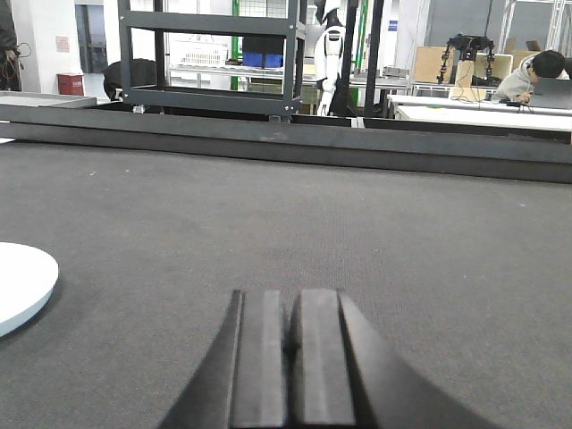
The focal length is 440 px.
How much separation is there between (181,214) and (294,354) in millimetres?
568

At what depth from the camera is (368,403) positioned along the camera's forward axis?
7.1 centimetres

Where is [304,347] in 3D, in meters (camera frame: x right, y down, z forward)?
(0.004, 0.029, 0.088)

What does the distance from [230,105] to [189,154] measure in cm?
73.2

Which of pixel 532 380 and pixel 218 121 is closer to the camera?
pixel 532 380

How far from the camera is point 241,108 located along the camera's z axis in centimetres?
168.1

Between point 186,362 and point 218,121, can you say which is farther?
point 218,121

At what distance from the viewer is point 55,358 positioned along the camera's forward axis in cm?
33.3

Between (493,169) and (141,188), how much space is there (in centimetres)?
69.5

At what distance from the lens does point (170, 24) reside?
1659mm

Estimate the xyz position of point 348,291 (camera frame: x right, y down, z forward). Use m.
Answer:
(0.065, 0.095, 0.454)

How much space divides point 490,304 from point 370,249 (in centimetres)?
15.4

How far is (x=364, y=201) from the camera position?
0.74 metres

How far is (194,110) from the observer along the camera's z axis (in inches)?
69.50

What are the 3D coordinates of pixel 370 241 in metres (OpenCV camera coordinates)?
(0.112, 0.055, 0.581)

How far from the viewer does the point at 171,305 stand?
0.41m

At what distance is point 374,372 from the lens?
80 millimetres

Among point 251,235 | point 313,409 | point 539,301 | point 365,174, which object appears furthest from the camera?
point 365,174

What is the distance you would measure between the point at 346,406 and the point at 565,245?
0.63 meters

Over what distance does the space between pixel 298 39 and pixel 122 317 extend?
1.56m

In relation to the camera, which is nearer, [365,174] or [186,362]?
[186,362]

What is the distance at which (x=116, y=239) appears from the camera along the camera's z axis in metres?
0.54

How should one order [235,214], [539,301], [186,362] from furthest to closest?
[235,214]
[539,301]
[186,362]
